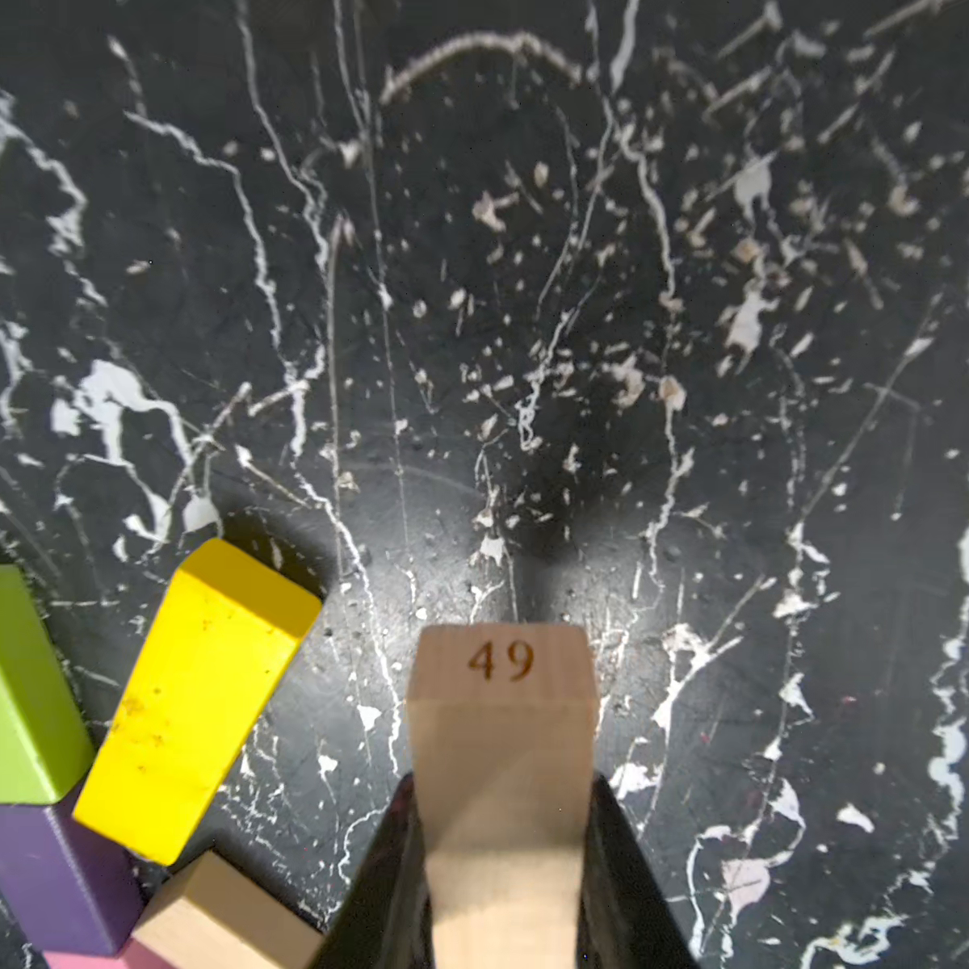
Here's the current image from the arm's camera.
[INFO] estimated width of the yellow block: 2.9 centimetres
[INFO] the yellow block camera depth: 12.7 centimetres
